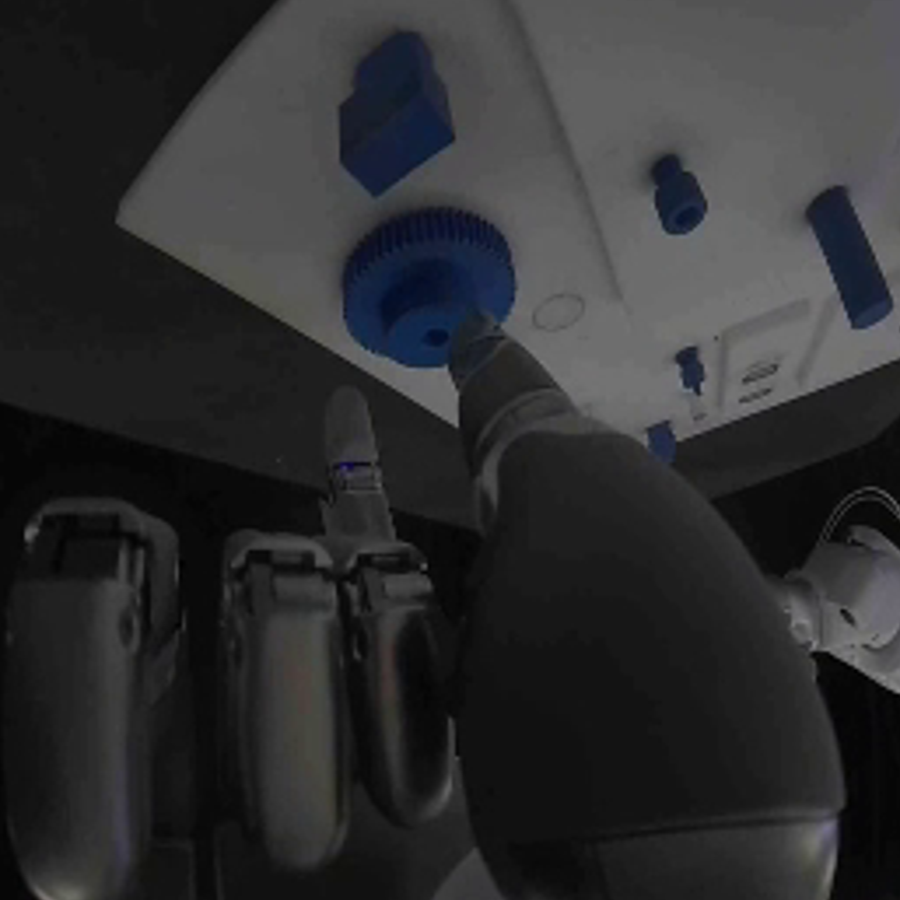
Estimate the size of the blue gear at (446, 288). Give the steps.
Actual span ≈ 5.5 cm
Edges: (344, 288), (513, 288)
Span in pixels = 513 - 344 = 169 px
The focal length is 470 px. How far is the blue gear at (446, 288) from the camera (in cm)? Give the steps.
Distance from the camera = focal length · actual span / span in pixels = 470 · 5.5 / 169 = 15.3 cm
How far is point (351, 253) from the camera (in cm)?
14.3
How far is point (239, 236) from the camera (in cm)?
12.6
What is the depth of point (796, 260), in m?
0.15
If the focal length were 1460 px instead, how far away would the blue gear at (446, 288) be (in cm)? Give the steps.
Distance from the camera = focal length · actual span / span in pixels = 1460 · 5.5 / 169 = 47.5 cm
